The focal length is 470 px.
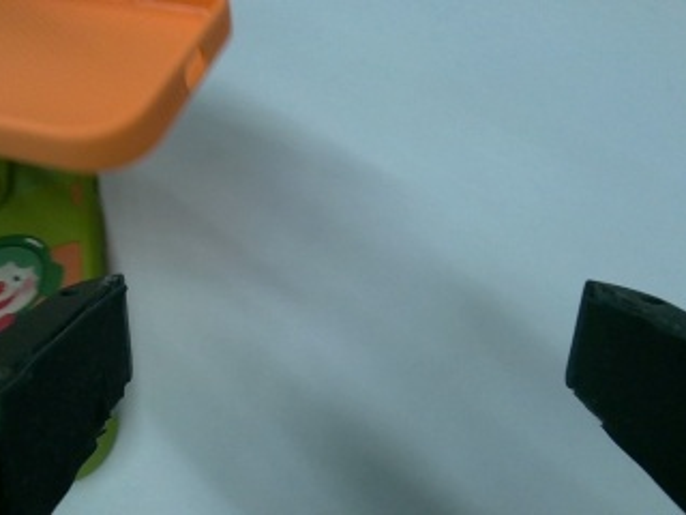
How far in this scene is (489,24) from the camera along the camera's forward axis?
0.263 m

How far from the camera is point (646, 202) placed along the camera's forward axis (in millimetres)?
198

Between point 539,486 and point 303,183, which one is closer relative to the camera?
point 539,486

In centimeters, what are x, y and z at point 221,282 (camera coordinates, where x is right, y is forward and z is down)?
(-4.7, 17.8, 1.0)

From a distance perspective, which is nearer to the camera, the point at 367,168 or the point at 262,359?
the point at 262,359

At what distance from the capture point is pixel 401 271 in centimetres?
18.1

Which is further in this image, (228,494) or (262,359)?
(262,359)

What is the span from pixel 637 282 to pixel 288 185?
0.139m

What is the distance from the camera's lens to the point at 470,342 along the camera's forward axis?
0.166 meters

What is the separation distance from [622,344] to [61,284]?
17.3 cm

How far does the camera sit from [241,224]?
7.57 inches

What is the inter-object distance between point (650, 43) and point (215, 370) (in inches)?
10.47

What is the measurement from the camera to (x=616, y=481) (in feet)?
0.471

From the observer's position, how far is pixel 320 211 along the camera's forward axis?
0.642 ft

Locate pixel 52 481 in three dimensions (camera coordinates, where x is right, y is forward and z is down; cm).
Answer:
(-4.0, 6.1, 3.1)

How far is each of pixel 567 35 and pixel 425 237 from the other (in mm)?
154

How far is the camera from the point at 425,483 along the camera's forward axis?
0.468 feet

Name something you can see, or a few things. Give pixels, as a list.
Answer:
- orange phone case (41, 65)
